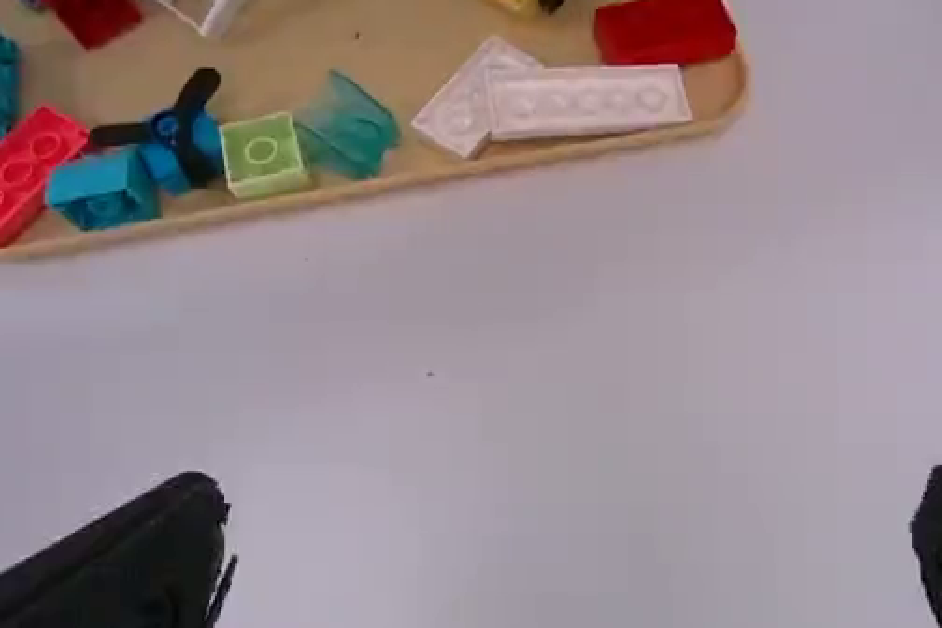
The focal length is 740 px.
[INFO] object width the lime block @ <266, 156>: 3.3 cm
[INFO] the tray depth: 34.3 cm
[INFO] true distance the white plate @ <585, 103> to the red block @ <666, 23>: 6.1 cm
